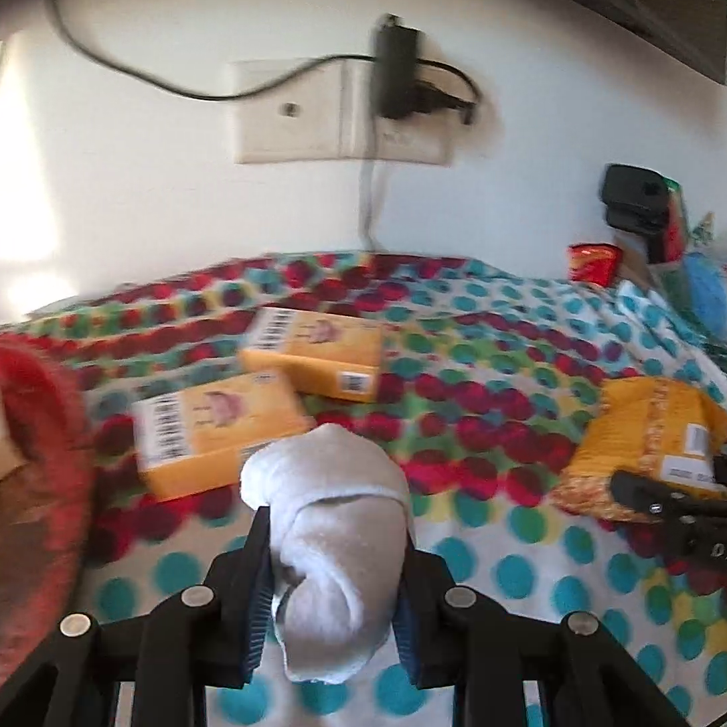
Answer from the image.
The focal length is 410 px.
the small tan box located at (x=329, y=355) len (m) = 0.084
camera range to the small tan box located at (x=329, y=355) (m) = 0.243
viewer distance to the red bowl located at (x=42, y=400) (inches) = 9.7
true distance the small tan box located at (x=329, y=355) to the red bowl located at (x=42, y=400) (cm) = 20.9
